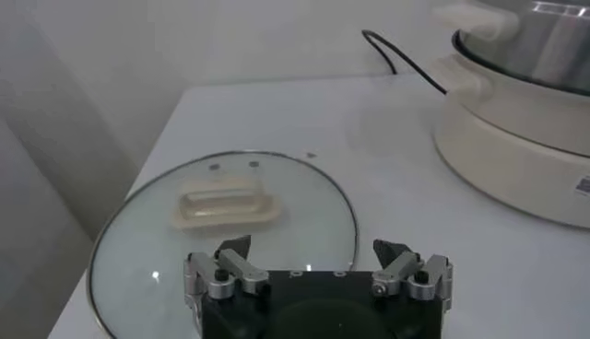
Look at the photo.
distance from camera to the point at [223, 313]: 0.13 m
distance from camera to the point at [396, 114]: 0.51 m
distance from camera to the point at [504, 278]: 0.28 m
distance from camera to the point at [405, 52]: 0.61 m
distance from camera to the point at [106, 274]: 0.29 m
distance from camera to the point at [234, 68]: 0.61 m
